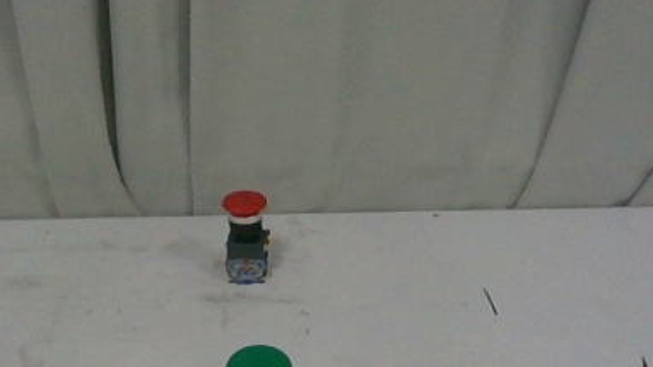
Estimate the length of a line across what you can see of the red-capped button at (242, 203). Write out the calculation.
Physical size ≈ 3.6 cm
Edge pixels: (223, 203), (265, 203)
Apparent size = 265 - 223 = 42 px
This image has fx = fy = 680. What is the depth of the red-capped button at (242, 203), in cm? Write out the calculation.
Distance = focal length · physical size / apparent size = 680 · 3.6 / 42 = 58.3 cm
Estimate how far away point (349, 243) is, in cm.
66.1
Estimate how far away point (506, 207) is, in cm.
70.8
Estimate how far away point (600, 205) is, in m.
0.705
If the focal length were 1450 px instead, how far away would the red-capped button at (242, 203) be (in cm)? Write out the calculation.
Distance = focal length · physical size / apparent size = 1450 · 3.6 / 42 = 124.3 cm
